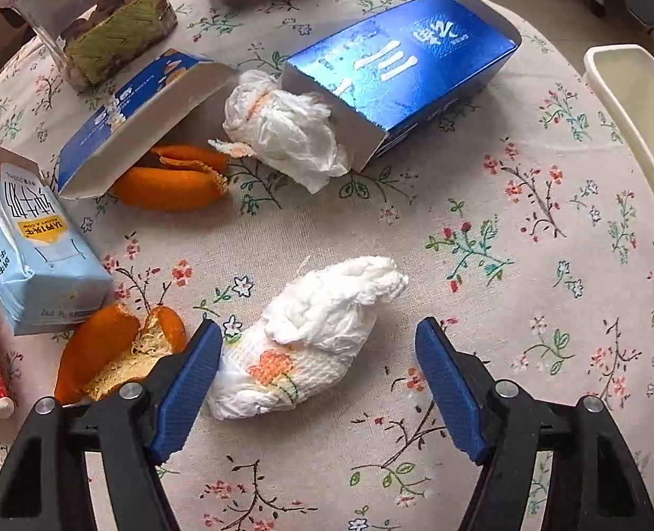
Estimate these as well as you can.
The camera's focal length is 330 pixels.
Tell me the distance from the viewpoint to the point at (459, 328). I'd say 130 millimetres.
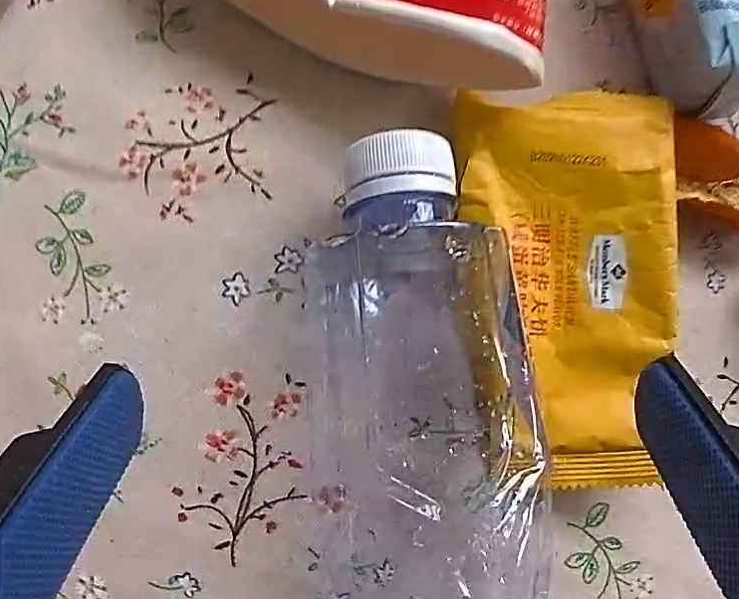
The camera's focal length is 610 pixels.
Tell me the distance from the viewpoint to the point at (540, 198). I'd say 186 millimetres.
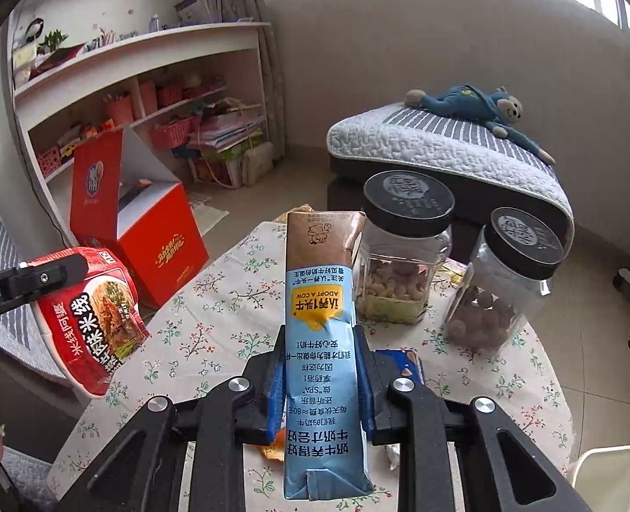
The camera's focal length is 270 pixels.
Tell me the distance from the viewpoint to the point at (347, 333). I'd say 91 millimetres.
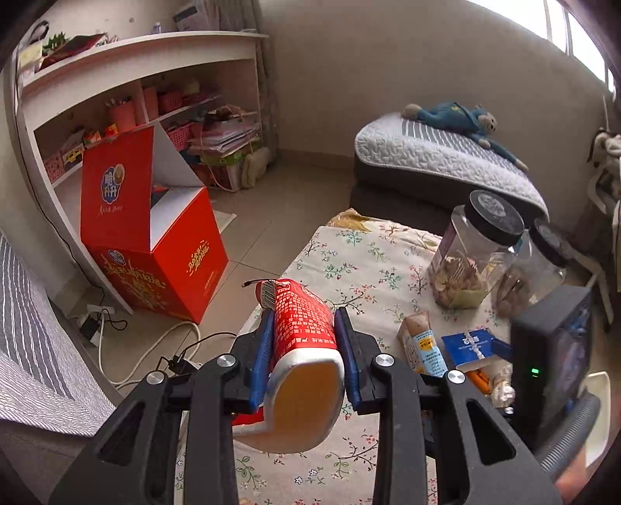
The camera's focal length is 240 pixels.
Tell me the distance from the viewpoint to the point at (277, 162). I'd say 1267 millimetres.
